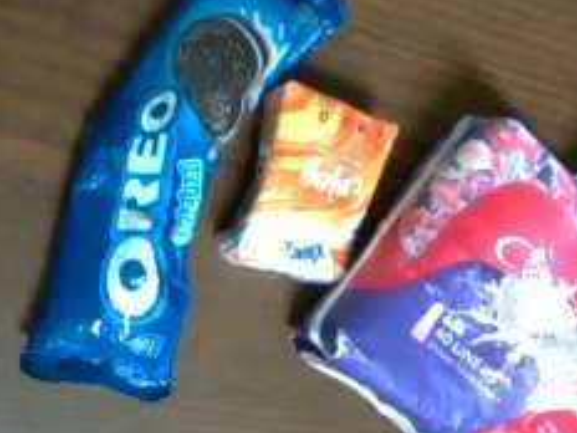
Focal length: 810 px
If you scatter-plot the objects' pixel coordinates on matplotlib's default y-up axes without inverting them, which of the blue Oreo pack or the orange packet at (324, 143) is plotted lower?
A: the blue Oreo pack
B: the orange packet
A
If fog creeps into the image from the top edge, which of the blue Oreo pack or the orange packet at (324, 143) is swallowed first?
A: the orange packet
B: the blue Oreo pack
B
